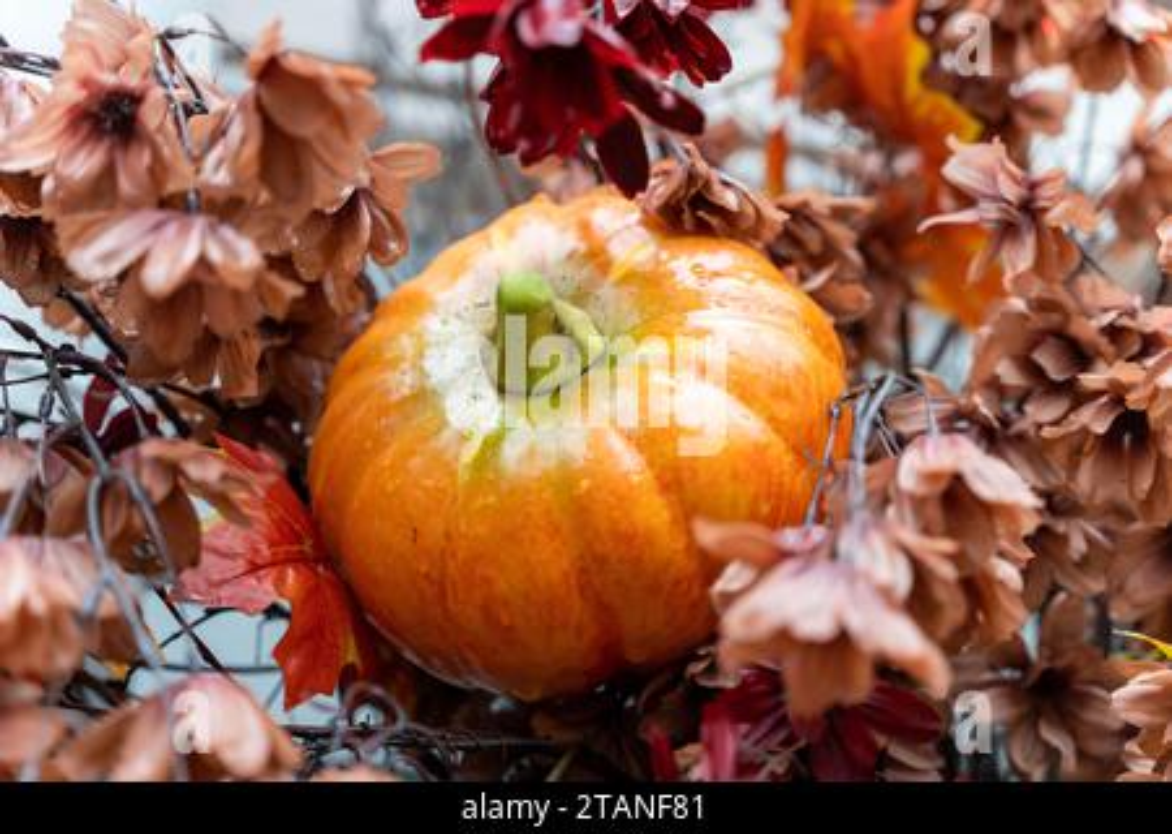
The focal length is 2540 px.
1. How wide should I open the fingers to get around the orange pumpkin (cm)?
My estimate is 16.0 centimeters.
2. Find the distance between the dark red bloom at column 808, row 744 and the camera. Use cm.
78.0 centimeters or so.
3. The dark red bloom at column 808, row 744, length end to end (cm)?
Around 7.3 centimeters, longest side.
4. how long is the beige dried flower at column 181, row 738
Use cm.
That's around 6.6 centimeters.
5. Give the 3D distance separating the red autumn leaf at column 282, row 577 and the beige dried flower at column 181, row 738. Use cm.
I get 17.8 centimeters.
